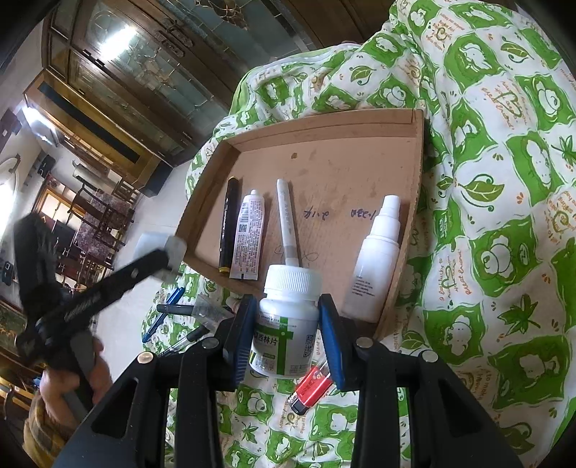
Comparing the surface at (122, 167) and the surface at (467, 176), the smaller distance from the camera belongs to the surface at (467, 176).
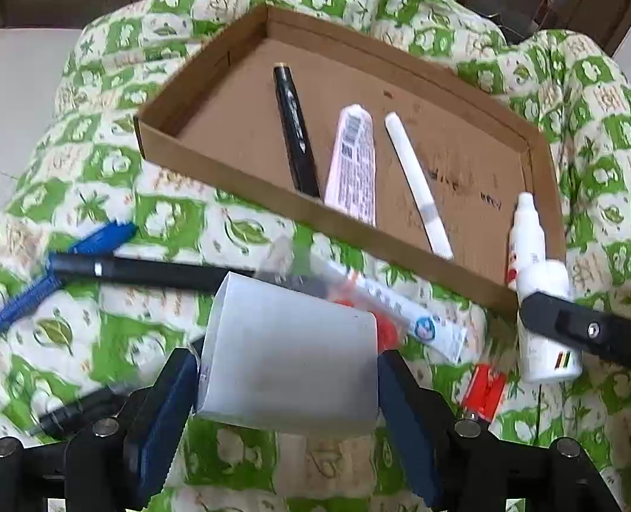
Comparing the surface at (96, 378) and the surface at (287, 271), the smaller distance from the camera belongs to the surface at (96, 378).
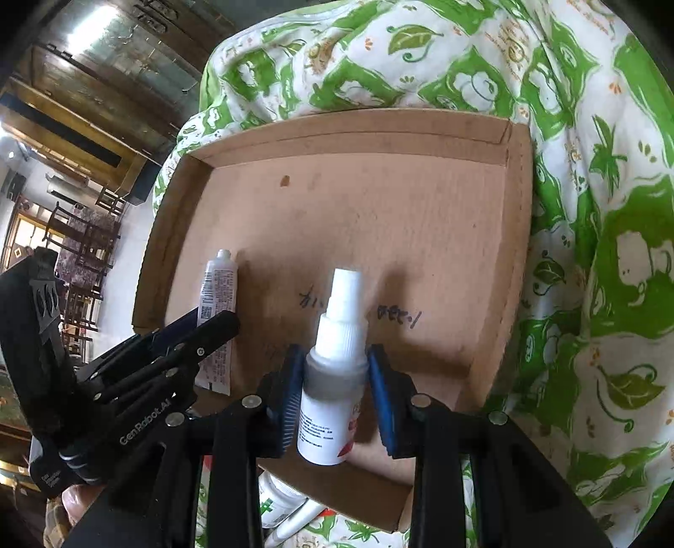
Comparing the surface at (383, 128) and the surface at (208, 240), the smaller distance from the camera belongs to the surface at (383, 128).
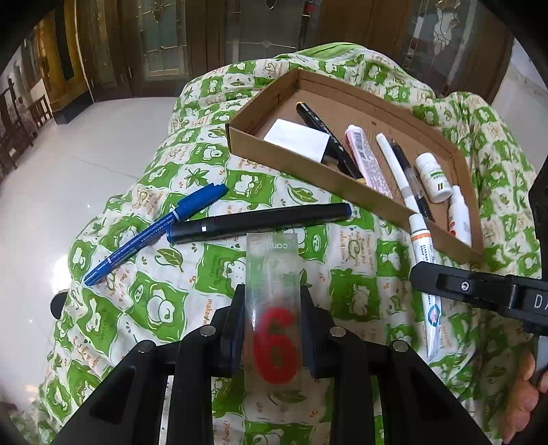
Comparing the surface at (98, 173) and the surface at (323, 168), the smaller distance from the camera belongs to the surface at (323, 168).
